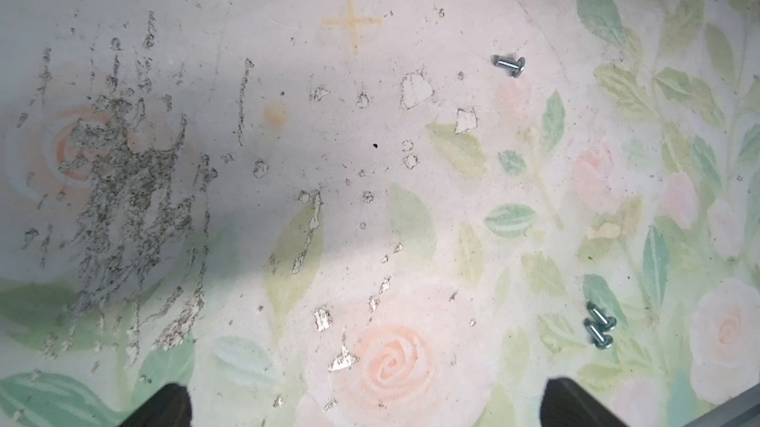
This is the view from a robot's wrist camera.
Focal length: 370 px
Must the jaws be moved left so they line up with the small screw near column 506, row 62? No
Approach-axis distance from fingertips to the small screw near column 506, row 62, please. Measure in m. 0.163 metres
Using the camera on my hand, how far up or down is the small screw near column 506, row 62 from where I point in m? Up by 0.043 metres
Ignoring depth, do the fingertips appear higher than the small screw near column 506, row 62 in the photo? No
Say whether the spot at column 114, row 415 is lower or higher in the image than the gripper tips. Lower
